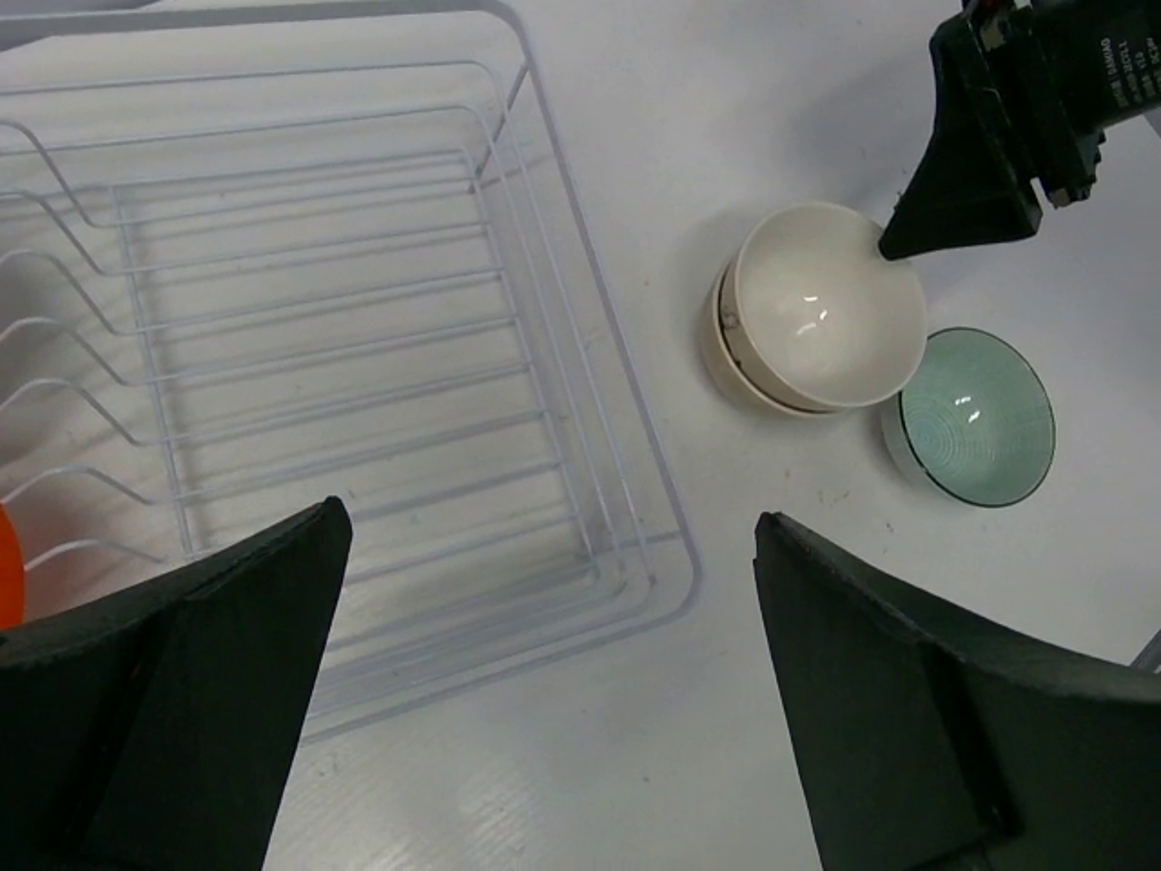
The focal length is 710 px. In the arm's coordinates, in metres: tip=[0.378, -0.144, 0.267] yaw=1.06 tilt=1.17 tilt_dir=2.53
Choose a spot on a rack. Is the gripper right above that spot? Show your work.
Rack: at (300, 282)
Spot straight below the gripper: (460, 597)
Gap right in the image ≈ -0.101 m
Gap up in the image ≈ 0.173 m
Image right, in the arm's axes = (cos(yaw), sin(yaw)) = (cos(1.06), sin(1.06)) = (0.489, 0.872)
Image up, in the arm's axes = (-sin(yaw), cos(yaw)) = (-0.872, 0.489)
Move = gap right * image right + gap up * image up = -0.101 * (0.489, 0.872) + 0.173 * (-0.872, 0.489) = (-0.200, -0.003) m
Goal = tip + move = (0.378, -0.144) + (-0.200, -0.003) = (0.178, -0.147) m
Length of the move = sqrt((-0.200)^2 + (-0.003)^2) = 0.200 m
Lined up (within 0.02 m)? 0.200 >= 0.02, so no
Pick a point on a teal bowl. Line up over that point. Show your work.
Teal bowl: at (969, 430)
Spot straight below the gripper: (460, 597)
Gap right in the image ≈ 0.321 m
Gap up in the image ≈ 0.112 m
Image right, in the arm's axes = (cos(yaw), sin(yaw)) = (cos(1.06), sin(1.06)) = (0.489, 0.872)
Image up, in the arm's axes = (-sin(yaw), cos(yaw)) = (-0.872, 0.489)
Move = gap right * image right + gap up * image up = 0.321 * (0.489, 0.872) + 0.112 * (-0.872, 0.489) = (0.059, 0.335) m
Goal = tip + move = (0.378, -0.144) + (0.059, 0.335) = (0.437, 0.191) m
Length of the move = sqrt(0.059^2 + 0.335^2) = 0.340 m
Already lined up (within 0.02 m)? 0.340 >= 0.02, so no
